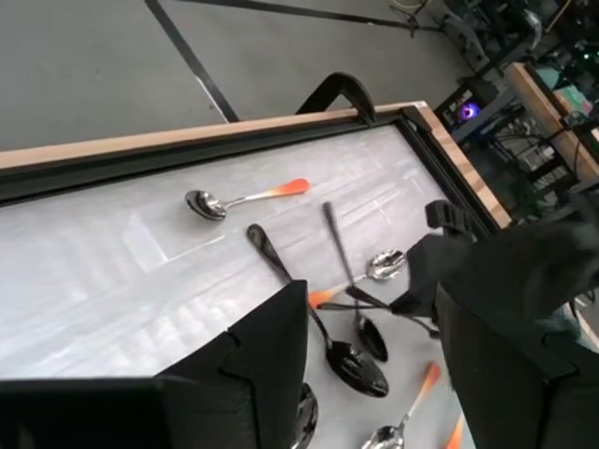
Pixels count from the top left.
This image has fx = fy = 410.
Is the dark metal spoon at (370, 336) positioned less than 50 cm from the arm's fingertips? True or false?
True
